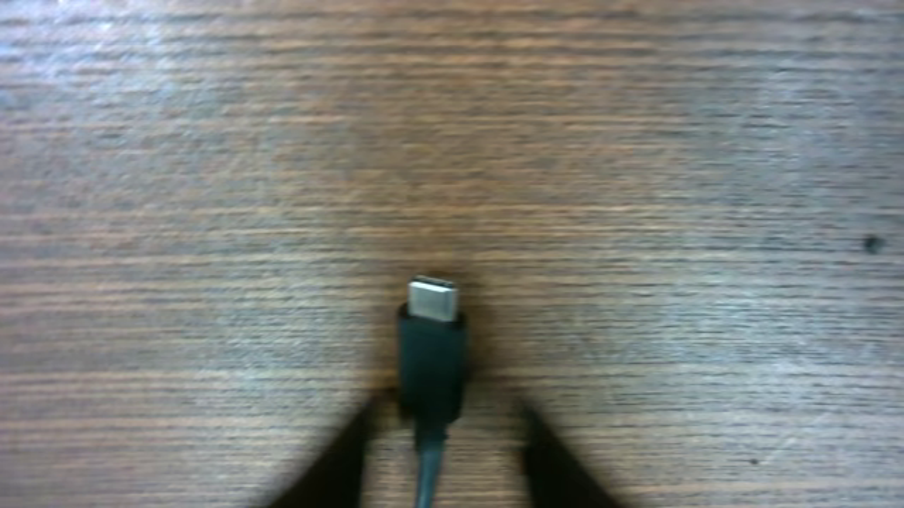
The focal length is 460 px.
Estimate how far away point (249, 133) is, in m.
0.071
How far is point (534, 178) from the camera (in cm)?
7.4
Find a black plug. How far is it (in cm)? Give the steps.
Pixel: (431, 319)
Endpoints: (400, 392), (462, 392)
Span in the image = 462 − 400 = 62 px
Physical span ≈ 1.2 cm
Depth = focal length × physical span ÷ span in the image = 460 × 1.2 ÷ 62 = 8.9 cm
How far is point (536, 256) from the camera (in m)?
0.080
